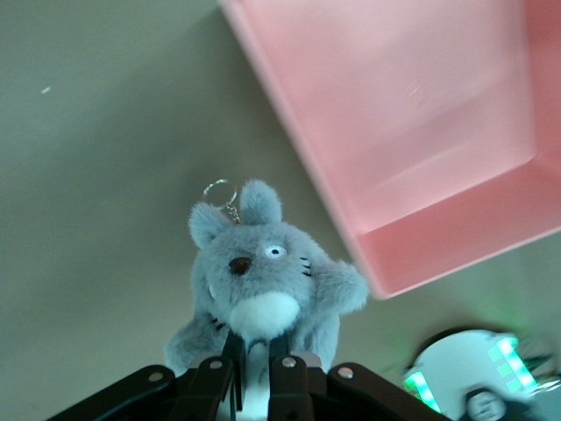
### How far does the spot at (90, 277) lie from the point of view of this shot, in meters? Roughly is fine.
0.44 m

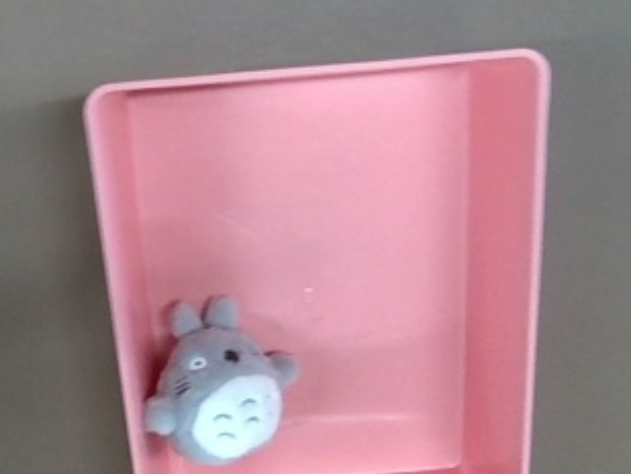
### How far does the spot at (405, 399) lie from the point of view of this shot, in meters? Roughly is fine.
0.58 m

